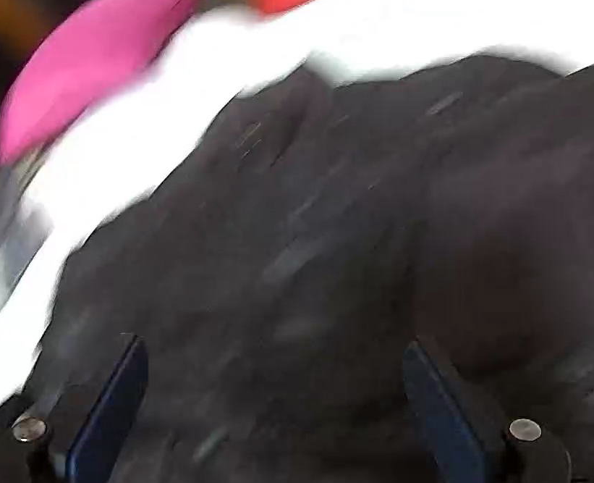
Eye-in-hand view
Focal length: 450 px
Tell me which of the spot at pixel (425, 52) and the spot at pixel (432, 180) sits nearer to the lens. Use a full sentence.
In this photo, of the spot at pixel (425, 52) and the spot at pixel (432, 180), the one closer to the camera is the spot at pixel (432, 180).
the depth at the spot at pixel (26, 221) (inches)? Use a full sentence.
The range from the camera to the spot at pixel (26, 221) is 29.1 inches.
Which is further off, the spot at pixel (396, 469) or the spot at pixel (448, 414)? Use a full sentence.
Ranking the spot at pixel (396, 469) and the spot at pixel (448, 414) by depth, the farther comes out as the spot at pixel (396, 469).
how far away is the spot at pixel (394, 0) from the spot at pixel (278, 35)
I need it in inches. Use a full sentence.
The estimated distance from the spot at pixel (394, 0) to the spot at pixel (278, 35) is 7.2 inches.
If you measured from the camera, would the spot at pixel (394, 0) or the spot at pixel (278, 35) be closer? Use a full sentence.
Between the spot at pixel (394, 0) and the spot at pixel (278, 35), the one that comes first in depth is the spot at pixel (394, 0).
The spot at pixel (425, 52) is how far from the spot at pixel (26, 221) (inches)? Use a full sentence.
The distance from the spot at pixel (26, 221) to the spot at pixel (425, 52) is 29.7 inches.
